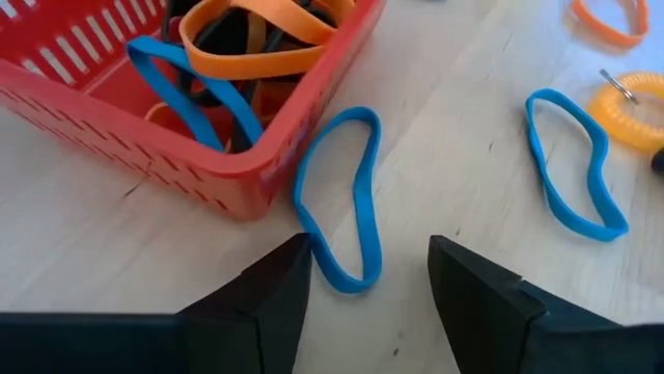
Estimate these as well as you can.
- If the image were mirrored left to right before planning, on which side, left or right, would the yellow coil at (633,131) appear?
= left
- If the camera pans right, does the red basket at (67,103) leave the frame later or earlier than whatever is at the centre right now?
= earlier
